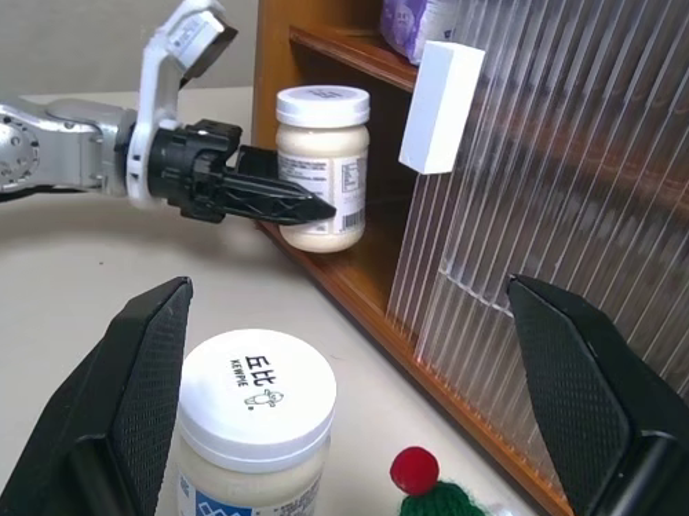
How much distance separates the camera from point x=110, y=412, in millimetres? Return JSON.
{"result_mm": 67}
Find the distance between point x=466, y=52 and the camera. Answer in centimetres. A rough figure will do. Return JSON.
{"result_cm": 23}
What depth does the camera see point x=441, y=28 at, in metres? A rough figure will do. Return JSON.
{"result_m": 0.29}
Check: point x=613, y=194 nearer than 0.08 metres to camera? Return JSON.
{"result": false}
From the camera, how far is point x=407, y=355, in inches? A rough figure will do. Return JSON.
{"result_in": 12}
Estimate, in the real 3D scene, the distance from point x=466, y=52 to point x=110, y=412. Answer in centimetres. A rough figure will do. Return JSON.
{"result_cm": 21}
